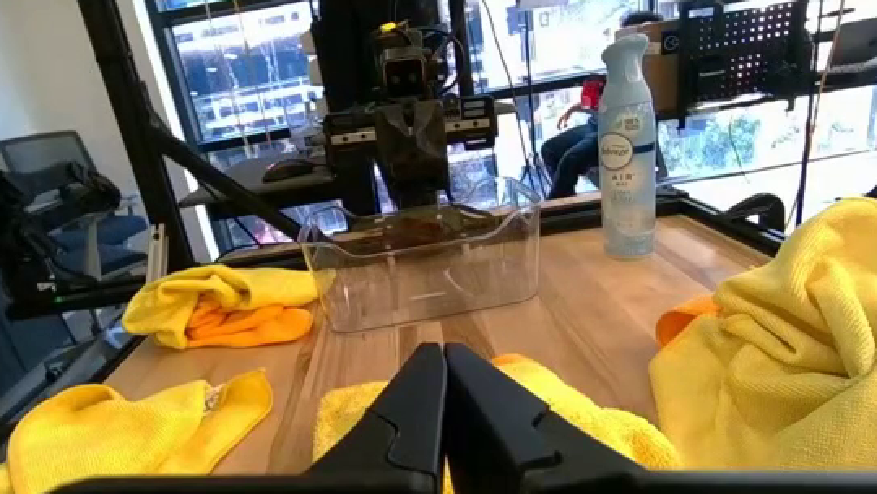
Operator: What's the left/right, up/down, in/out move that gets the jaws onto the yellow towel located at (780, 374)?
(A) 21 centimeters left, 11 centimeters down and 17 centimeters forward (B) 21 centimeters right, 11 centimeters down and 17 centimeters forward (C) 21 centimeters left, 11 centimeters up and 17 centimeters forward (D) 21 centimeters right, 11 centimeters up and 17 centimeters forward
Robot: B
Operator: Figure out whether the cloth located at (90, 434) lies left or right of the hand.
(A) right (B) left
Robot: B
Operator: Which direction along the image's vertical axis must the gripper shift to point at the cloth located at (90, 434)?
(A) up (B) down
Robot: B
Operator: After going 46 centimeters forward, am I still short of the cloth located at (90, 434)?
(A) Yes (B) No
Robot: B
